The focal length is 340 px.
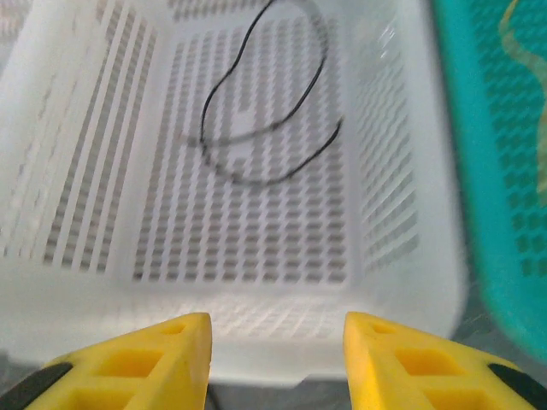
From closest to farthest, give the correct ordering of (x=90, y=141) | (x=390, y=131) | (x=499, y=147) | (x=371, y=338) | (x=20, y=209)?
(x=371, y=338) → (x=390, y=131) → (x=20, y=209) → (x=499, y=147) → (x=90, y=141)

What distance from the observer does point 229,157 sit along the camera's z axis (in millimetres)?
287

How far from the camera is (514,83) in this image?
253 mm

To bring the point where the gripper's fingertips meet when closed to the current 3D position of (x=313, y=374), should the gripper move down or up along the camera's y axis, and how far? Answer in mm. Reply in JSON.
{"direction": "down", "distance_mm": 31}

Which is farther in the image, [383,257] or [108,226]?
[108,226]

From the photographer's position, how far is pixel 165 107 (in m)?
0.324

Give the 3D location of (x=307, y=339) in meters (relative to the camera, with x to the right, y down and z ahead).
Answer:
(0.013, 0.057, 0.138)

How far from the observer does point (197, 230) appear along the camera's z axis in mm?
270

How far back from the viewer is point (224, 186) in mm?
278

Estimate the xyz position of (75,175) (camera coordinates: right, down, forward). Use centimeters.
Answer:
(-15.2, -2.0, 25.0)

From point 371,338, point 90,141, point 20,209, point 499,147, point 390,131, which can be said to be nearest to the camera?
point 371,338

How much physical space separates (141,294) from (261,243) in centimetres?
10.3

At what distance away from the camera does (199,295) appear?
0.823ft

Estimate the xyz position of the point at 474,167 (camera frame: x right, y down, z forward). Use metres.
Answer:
(0.084, -0.015, 0.140)

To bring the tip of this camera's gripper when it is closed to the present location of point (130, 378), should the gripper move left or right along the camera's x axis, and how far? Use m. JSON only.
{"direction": "left", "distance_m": 0.027}

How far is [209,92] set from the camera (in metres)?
0.318

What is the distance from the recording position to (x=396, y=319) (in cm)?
13.6

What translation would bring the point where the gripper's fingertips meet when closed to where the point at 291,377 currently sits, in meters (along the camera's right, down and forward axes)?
(0.005, 0.033, 0.036)

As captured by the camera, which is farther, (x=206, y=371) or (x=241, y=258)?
(x=241, y=258)

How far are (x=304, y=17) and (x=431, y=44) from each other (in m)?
0.194

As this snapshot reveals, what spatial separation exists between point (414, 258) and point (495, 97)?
0.185 m

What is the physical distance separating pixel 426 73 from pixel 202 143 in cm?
19.6

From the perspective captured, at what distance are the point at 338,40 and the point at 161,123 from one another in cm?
18.2

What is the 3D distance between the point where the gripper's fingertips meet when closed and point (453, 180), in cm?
9.8

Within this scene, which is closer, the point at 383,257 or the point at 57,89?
the point at 383,257

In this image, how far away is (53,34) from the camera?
0.809 feet

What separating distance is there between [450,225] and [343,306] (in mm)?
110
